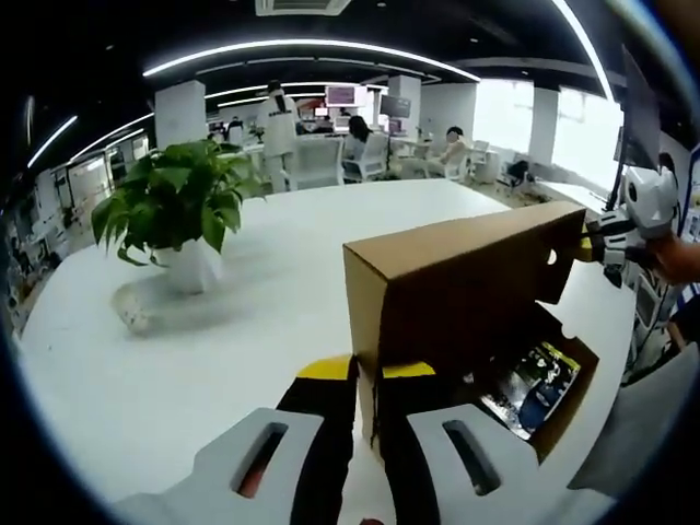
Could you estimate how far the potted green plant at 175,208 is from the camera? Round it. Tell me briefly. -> Close to 28 cm.
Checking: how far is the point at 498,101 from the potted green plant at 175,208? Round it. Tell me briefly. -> Around 634 cm.
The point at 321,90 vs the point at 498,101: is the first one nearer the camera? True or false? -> false
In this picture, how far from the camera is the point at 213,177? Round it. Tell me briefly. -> It's 34 cm away.
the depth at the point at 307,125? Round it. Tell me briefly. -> 495 cm, roughly.
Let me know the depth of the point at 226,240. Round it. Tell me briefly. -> Maybe 59 cm.
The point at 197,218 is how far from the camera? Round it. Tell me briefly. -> Somewhere near 32 cm.
